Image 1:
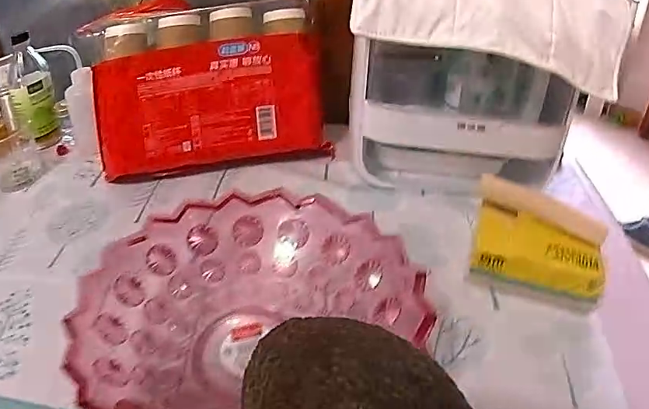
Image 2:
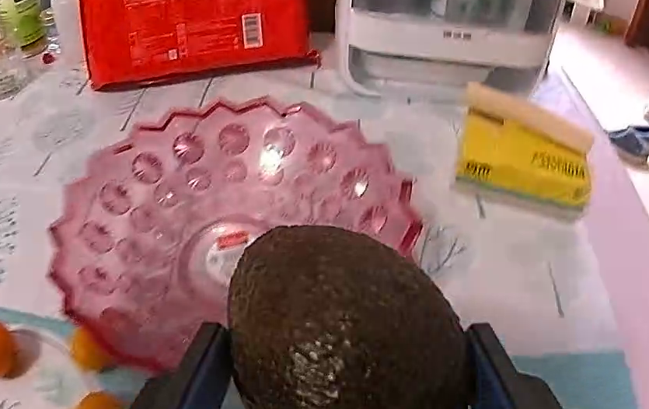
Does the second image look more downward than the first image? yes
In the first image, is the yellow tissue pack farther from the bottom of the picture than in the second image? no
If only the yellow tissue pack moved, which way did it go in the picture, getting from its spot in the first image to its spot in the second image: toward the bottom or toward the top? toward the top
